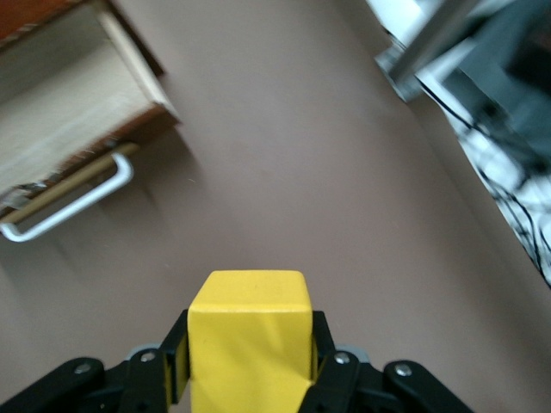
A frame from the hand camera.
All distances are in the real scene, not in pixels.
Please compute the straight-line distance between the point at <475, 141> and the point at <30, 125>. 638 mm
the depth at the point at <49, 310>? 533 mm
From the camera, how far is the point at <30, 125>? 420 mm
